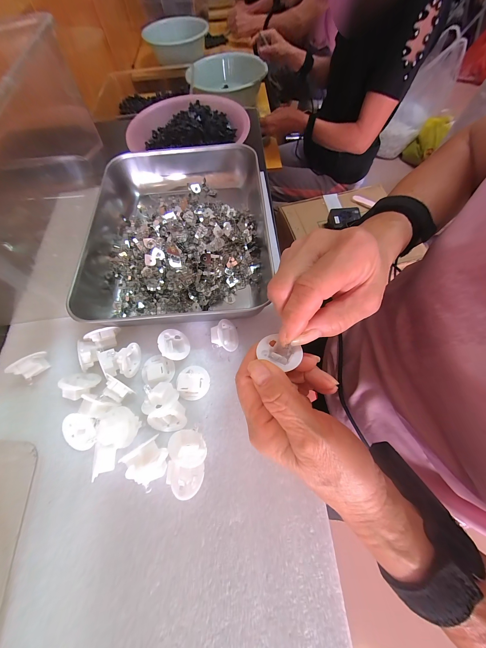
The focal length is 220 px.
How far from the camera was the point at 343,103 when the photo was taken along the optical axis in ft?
2.232

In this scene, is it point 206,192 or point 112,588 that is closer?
point 112,588

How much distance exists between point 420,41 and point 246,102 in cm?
56.0

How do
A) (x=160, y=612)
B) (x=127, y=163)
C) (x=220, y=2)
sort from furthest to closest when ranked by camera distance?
(x=220, y=2) → (x=127, y=163) → (x=160, y=612)

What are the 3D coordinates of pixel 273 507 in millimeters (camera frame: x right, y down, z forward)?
(24, 148, 178)

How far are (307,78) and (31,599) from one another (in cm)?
131.6

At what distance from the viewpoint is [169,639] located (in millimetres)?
154

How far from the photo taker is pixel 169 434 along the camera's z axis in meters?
0.202

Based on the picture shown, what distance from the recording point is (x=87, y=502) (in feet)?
0.611

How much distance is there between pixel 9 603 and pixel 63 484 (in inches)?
2.88

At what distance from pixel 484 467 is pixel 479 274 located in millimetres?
143

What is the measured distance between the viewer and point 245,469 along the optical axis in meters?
0.189

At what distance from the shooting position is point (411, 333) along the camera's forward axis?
0.770 feet

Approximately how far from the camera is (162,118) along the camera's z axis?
1.290 ft

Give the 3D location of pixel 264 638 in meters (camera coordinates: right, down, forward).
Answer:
(0.015, 0.216, 0.151)

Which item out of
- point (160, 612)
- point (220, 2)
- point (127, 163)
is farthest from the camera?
point (220, 2)

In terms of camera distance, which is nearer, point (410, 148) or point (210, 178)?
point (210, 178)

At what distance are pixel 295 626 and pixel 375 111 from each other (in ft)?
3.117

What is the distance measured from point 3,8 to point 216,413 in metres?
0.996

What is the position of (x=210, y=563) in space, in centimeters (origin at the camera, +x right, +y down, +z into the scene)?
(-2.5, 18.3, 16.8)

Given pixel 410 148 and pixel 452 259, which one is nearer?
pixel 452 259

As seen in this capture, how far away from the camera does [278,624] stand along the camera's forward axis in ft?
0.504

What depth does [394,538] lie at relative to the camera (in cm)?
12.7
